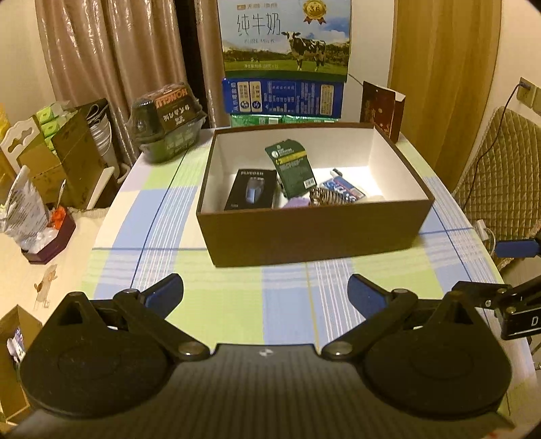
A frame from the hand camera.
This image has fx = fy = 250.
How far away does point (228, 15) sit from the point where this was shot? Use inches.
15.4
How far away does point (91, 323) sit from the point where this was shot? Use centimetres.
6.2
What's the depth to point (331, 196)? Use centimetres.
44.2
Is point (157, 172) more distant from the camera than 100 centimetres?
no
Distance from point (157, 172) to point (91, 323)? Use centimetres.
57.8
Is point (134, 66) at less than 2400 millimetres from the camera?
yes
